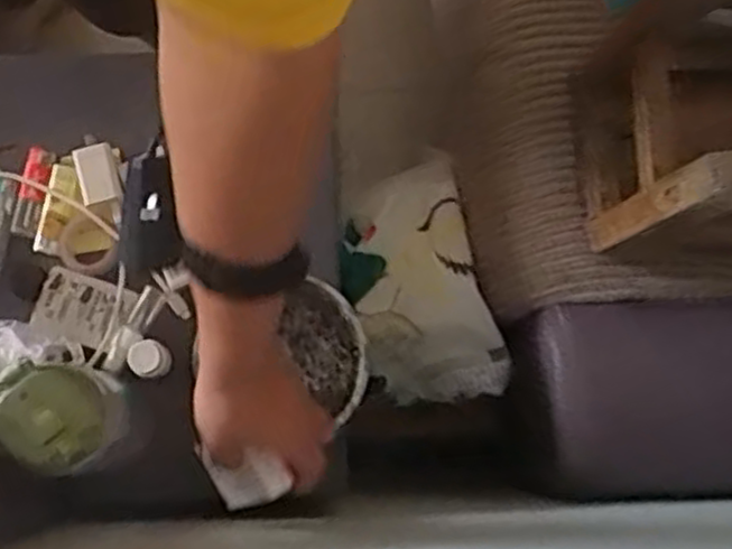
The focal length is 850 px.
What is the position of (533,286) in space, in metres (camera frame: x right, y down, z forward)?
(0.166, 0.011, 0.866)

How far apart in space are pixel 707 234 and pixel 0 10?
98.9 cm

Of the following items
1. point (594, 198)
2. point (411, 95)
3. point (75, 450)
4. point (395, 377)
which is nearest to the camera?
point (75, 450)

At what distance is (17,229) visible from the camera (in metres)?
0.726

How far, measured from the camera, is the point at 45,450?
52.6 centimetres

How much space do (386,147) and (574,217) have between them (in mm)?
295

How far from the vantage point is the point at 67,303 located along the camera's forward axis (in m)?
0.702

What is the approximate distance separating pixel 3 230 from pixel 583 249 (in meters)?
0.544

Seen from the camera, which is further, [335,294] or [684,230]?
[684,230]

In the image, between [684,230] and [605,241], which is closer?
[605,241]

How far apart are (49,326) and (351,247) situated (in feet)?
1.013

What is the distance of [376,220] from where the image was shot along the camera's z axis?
87.2 centimetres

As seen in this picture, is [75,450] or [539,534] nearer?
[75,450]

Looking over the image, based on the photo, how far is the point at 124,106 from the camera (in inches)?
29.27

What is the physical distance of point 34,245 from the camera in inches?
28.56

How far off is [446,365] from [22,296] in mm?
407

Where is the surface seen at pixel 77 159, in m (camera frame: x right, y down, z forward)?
(-0.251, -0.100, 0.718)

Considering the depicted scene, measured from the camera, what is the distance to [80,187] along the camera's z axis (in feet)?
2.385

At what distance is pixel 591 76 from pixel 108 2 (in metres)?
0.465

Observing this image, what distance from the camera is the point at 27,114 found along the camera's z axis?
2.456 feet

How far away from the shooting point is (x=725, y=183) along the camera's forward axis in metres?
0.598

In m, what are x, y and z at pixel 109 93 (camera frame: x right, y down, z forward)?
(-0.233, -0.164, 0.745)

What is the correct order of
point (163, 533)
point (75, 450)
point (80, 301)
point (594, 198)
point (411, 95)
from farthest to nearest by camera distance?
point (411, 95) > point (594, 198) > point (80, 301) > point (163, 533) > point (75, 450)
